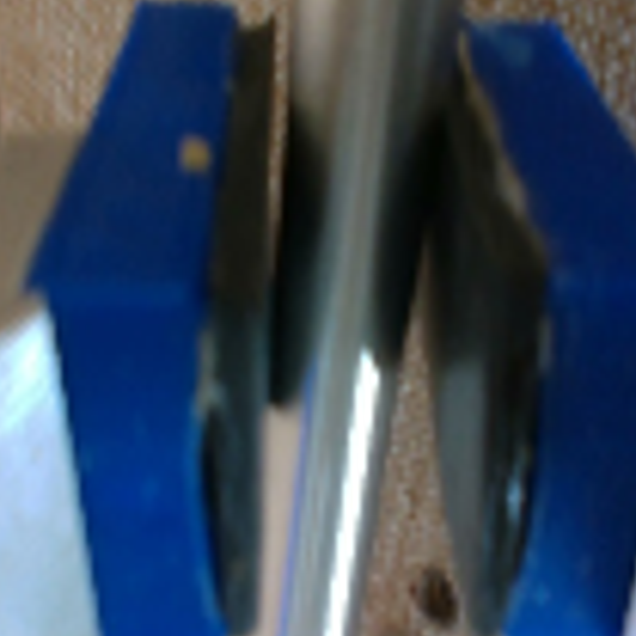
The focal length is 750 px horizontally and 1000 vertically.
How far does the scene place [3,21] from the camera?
0.169 m

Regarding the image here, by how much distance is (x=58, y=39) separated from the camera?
16.7 cm

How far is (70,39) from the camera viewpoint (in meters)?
0.165

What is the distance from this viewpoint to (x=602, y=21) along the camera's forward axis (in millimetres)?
115

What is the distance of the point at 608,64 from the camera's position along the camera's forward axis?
117 millimetres

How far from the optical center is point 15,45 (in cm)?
17.0
